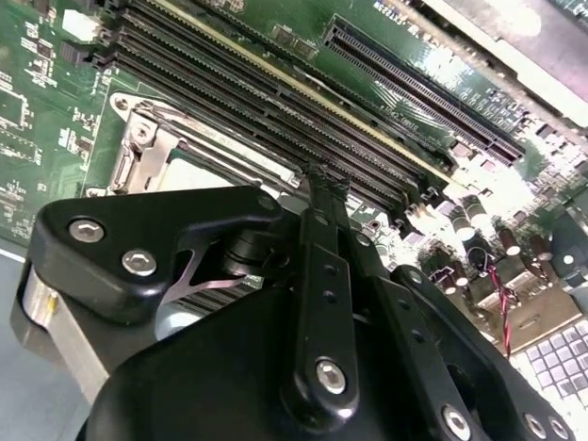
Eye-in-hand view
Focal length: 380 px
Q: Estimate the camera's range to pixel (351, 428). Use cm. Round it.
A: 6
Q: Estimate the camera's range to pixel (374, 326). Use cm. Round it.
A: 9
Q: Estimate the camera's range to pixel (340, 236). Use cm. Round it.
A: 12
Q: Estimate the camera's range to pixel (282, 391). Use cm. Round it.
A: 6
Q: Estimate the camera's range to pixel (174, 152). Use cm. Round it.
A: 16
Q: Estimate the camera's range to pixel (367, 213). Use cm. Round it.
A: 18
